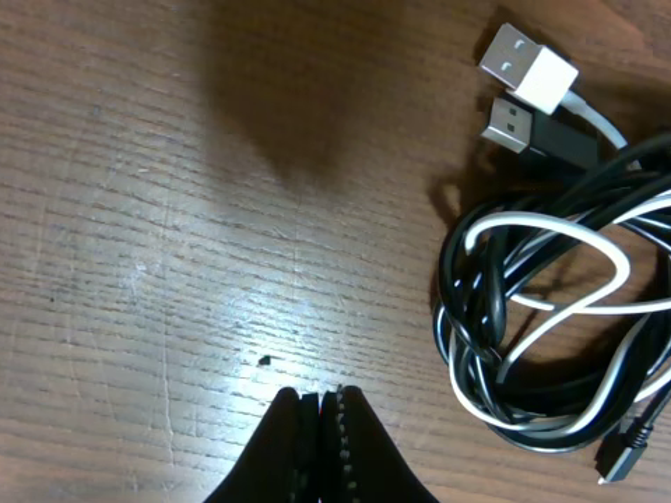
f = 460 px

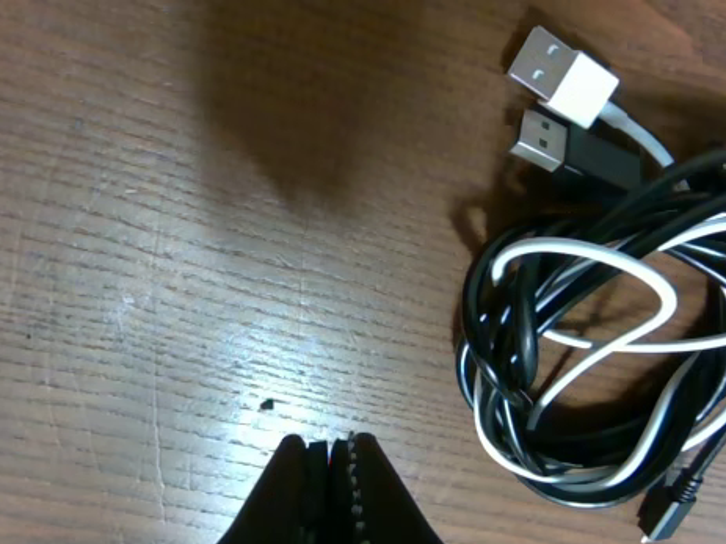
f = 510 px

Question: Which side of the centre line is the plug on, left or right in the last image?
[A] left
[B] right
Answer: [B]

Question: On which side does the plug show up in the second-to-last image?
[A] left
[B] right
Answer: [B]

